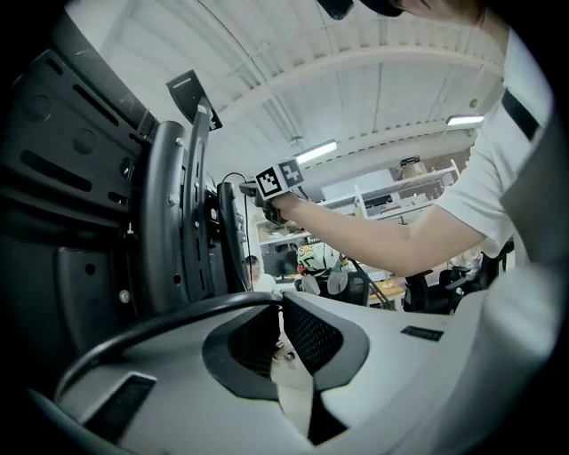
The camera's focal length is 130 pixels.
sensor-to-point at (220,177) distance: 251cm
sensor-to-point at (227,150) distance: 195cm
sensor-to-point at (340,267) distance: 71cm
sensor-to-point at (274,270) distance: 225cm
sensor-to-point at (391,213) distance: 176cm
